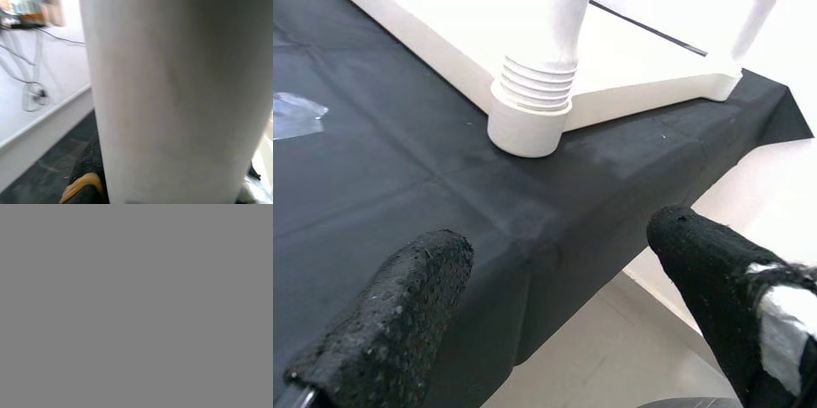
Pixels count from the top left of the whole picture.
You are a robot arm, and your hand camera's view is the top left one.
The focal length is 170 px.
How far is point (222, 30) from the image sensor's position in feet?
0.14

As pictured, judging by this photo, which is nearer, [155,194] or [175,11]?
[175,11]

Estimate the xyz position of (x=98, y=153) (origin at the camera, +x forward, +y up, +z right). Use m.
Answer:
(0.071, -0.022, -0.016)

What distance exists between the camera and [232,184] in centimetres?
6.1

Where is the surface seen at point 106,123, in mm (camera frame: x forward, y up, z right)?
(61, -8, -11)

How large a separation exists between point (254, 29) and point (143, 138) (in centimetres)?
4.2

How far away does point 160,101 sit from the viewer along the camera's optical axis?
5.0 centimetres

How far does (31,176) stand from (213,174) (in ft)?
0.87

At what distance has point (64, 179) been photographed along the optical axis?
23.5 cm

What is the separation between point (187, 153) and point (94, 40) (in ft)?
0.15

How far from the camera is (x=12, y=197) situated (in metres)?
0.22

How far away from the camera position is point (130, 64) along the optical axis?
49 mm

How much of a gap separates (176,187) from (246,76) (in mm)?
43

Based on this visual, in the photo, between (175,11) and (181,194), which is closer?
(175,11)

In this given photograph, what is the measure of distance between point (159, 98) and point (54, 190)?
0.774 feet

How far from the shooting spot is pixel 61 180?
23.4cm

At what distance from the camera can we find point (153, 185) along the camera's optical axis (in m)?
0.06

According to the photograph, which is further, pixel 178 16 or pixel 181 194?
pixel 181 194

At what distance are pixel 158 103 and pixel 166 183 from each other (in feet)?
0.10

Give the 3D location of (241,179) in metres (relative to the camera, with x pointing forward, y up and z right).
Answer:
(0.062, -0.029, 0.038)

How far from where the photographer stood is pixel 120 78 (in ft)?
0.17
